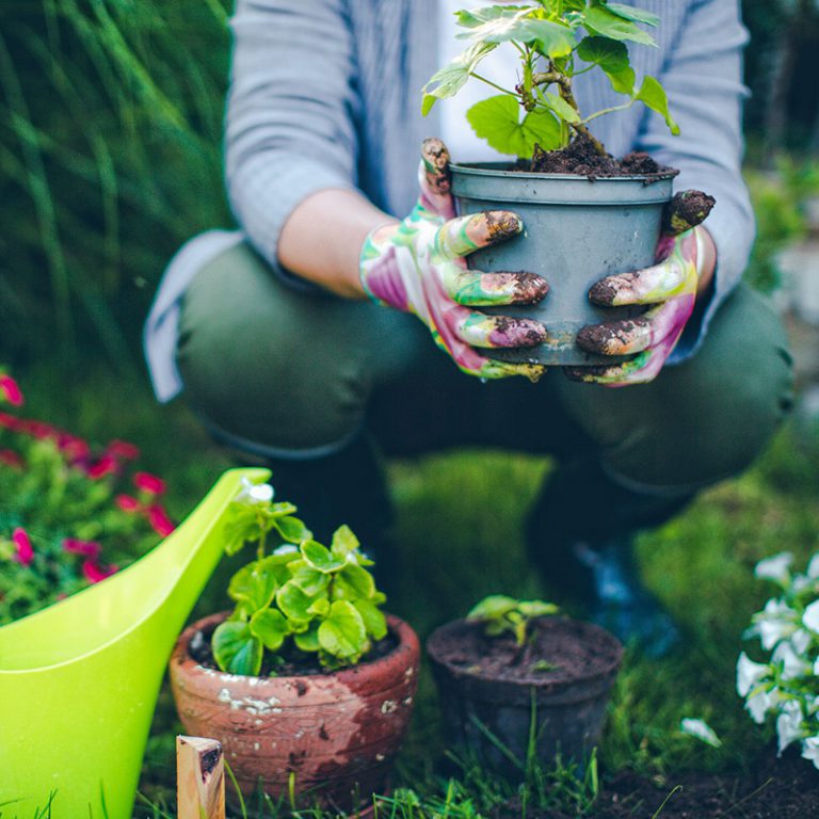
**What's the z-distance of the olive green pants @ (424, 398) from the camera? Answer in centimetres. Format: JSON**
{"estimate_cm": 135.3}

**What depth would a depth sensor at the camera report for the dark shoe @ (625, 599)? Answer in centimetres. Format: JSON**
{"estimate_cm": 140.3}

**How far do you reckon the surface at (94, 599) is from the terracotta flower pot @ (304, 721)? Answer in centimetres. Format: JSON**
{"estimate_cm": 19.5}

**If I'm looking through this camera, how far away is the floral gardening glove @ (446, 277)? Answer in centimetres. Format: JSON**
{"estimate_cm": 104.4}

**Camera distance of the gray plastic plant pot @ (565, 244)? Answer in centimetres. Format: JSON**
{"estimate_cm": 101.8}

